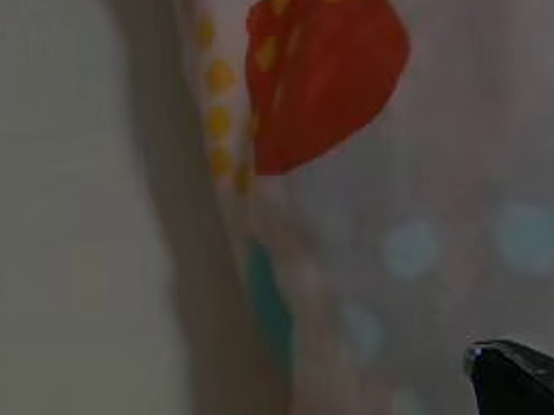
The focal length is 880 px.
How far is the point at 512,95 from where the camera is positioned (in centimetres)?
18.5

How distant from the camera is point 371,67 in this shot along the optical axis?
8.31 inches

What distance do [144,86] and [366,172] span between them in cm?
16.9

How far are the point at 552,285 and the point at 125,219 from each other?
0.182 meters

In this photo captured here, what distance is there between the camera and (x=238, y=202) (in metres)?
0.247

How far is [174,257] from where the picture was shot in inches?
11.85

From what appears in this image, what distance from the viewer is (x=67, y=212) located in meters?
0.316

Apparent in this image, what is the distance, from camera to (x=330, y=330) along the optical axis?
193 mm

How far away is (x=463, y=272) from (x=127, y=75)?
21.3cm

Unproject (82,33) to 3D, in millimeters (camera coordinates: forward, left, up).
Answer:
(370, 83, 74)

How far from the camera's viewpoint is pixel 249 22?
0.257 m

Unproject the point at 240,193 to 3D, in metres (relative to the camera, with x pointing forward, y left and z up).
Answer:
(0.246, 0.010, 0.004)

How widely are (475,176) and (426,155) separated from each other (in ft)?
0.044

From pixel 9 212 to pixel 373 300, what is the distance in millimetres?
180

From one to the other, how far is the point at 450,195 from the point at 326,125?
4.2 centimetres

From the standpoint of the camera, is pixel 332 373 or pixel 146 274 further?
pixel 146 274

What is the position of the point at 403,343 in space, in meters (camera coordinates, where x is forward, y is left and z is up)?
(0.176, -0.024, -0.027)

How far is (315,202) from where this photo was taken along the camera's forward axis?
20.8 centimetres

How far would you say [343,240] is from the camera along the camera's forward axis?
19.8 cm
